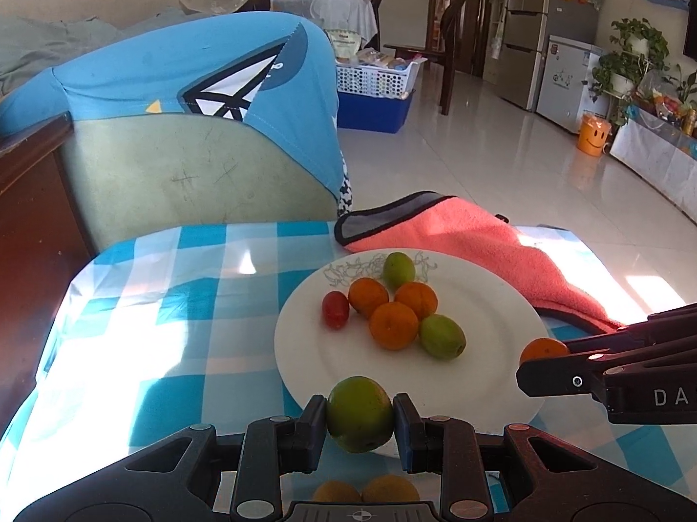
1. To separate the small red fruit @ [333, 305] from the green fruit @ [442, 336] by inserting the gripper between them, on which side of the green fruit @ [442, 336] does it enter in the image, left or right?
left
2. If the left and right halves of the photo were swapped, would the part of the white plate @ [475, 389] end up in the left half?
yes
3. Suppose a gust pushed the small red fruit @ [333, 305] rightward in the camera's view. Would that bring it nearer to the green fruit @ [442, 336] side to side?
yes
